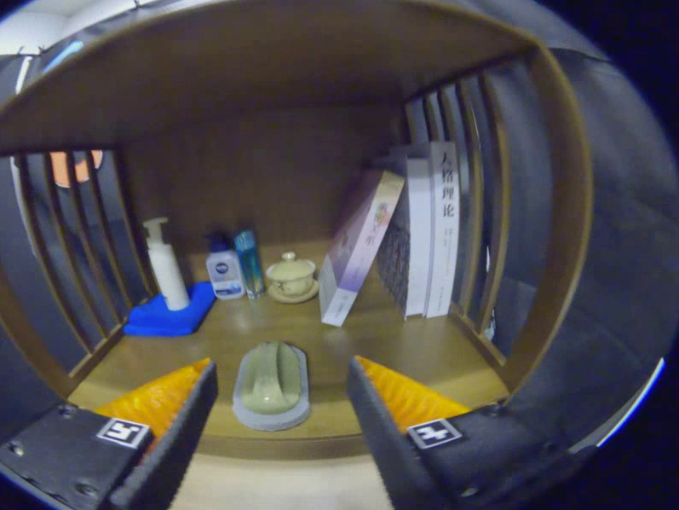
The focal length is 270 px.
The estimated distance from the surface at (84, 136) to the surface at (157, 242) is 241mm.
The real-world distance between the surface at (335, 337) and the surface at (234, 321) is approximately 166mm.
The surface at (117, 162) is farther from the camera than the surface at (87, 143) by 102mm.
